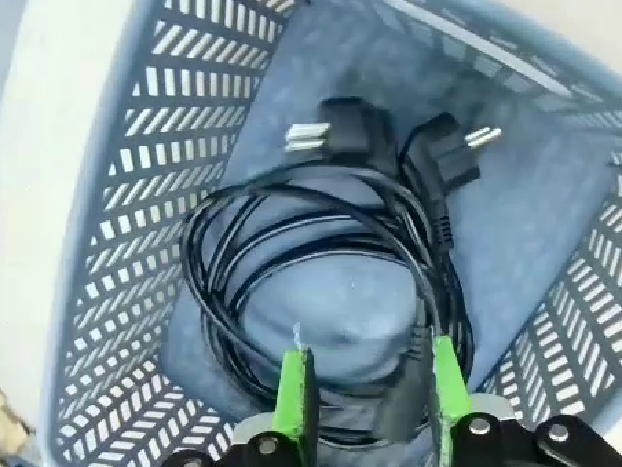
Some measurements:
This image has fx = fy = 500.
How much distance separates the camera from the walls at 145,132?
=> It's roughly 20.3cm from the lens.
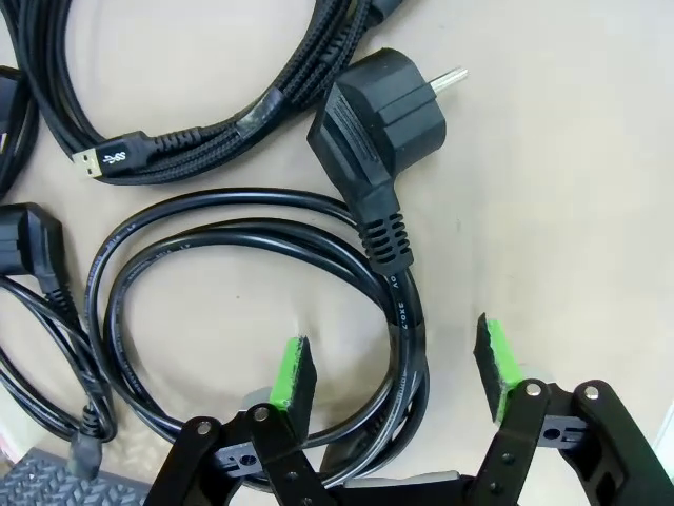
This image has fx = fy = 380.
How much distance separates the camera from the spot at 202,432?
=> It's roughly 9.4cm from the lens.
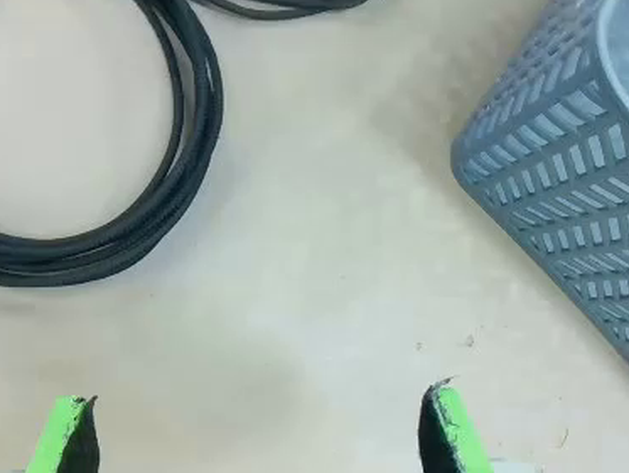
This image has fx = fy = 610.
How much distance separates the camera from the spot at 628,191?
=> It's roughly 19.9cm from the lens.
